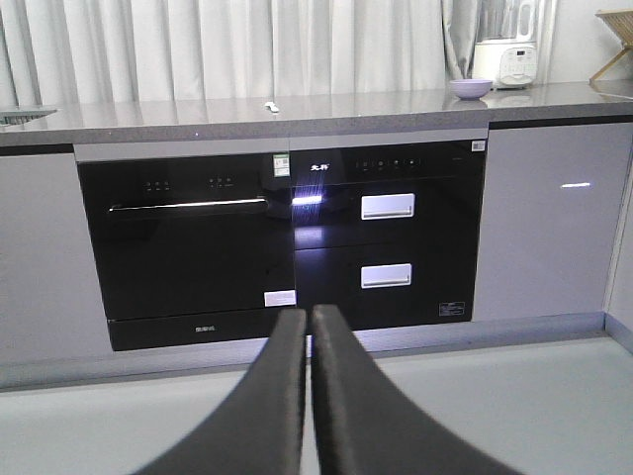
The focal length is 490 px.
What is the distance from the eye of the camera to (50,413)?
4.874ft

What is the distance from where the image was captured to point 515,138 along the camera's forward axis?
1468 millimetres

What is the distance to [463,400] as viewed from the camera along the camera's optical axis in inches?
58.20

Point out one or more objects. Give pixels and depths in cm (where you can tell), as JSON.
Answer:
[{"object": "spoon", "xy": [270, 106], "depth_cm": 161.0}, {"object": "blender", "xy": [507, 59], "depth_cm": 180.0}, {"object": "wooden rack", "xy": [623, 25]}]

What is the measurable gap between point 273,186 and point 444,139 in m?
0.518

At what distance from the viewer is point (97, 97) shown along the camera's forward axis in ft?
6.412

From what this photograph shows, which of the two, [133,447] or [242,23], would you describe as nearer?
[133,447]

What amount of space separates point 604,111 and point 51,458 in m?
1.811

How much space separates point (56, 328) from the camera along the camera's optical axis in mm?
1529

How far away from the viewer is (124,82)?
1.928 m

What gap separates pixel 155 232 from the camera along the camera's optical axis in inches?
57.12

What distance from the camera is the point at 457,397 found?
148.9 centimetres

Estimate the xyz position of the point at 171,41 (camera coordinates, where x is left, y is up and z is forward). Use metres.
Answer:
(0.501, 0.665, 1.864)

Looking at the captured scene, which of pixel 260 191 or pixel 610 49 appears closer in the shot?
pixel 260 191

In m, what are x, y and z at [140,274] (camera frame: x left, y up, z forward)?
(0.494, -0.168, 1.493)

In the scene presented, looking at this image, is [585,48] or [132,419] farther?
[585,48]

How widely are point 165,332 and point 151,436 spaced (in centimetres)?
31.3

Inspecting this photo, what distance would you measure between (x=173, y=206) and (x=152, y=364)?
56.2 centimetres
